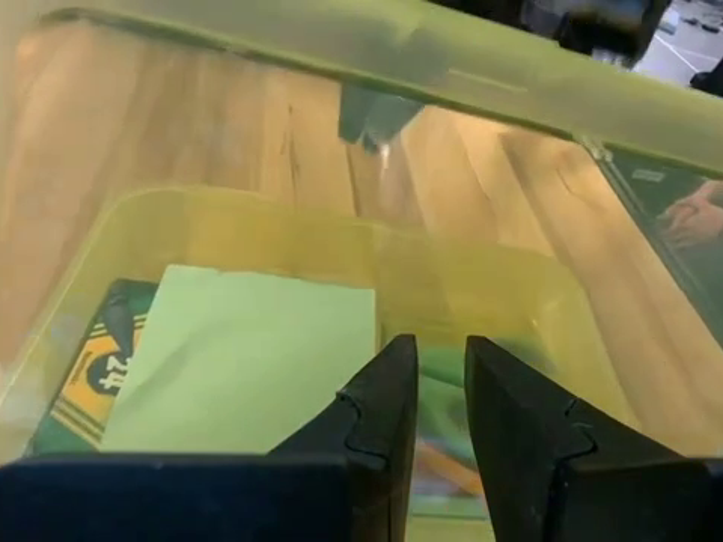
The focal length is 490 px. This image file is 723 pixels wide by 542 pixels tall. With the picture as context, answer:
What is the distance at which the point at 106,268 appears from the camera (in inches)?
9.26

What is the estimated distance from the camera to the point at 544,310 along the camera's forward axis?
28.8 cm

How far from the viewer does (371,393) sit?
75 millimetres

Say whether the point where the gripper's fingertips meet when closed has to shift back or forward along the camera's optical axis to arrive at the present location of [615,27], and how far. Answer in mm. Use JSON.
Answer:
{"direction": "forward", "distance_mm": 79}

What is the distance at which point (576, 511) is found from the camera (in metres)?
0.054

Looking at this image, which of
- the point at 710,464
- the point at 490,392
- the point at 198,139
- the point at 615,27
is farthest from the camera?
the point at 198,139

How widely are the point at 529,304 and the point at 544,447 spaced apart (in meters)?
0.243

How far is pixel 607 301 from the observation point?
0.952ft

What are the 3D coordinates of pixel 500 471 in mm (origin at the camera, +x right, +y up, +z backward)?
(23, -33, -78)

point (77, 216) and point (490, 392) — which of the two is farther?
point (77, 216)

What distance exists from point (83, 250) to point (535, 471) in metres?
0.233

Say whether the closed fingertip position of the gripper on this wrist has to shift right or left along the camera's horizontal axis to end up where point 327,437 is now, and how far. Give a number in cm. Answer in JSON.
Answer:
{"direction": "left", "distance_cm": 2.4}

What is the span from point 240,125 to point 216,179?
60 mm

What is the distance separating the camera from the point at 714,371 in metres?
0.267

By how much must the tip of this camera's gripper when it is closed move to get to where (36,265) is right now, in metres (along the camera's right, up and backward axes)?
(-0.162, 0.022, -0.119)

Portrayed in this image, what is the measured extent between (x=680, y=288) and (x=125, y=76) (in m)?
0.402

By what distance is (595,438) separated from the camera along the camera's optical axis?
60 mm

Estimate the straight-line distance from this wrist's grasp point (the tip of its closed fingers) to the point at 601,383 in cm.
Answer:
17.6

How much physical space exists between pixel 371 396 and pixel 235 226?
0.699ft

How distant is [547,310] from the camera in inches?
11.34

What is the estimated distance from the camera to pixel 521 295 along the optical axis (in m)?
0.293

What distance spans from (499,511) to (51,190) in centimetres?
26.2

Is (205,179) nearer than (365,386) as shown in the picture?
No

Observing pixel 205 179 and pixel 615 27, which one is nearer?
pixel 615 27

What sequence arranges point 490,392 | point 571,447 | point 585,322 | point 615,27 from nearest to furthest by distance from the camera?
point 571,447 → point 490,392 → point 615,27 → point 585,322

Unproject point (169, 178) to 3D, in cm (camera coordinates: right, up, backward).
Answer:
(-10.5, 5.1, -28.0)

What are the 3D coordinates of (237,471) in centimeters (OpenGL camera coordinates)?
(-0.9, -1.4, -3.5)
